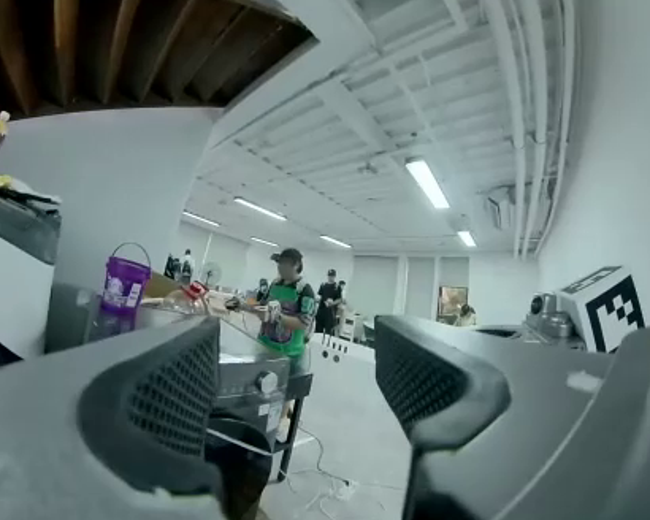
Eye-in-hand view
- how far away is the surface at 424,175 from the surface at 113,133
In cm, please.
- about 263.9 cm
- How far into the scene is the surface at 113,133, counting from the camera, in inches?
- about 46.2 in
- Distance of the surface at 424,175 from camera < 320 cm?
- yes
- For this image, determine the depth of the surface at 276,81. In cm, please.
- about 131.0 cm
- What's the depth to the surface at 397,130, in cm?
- about 202.2 cm
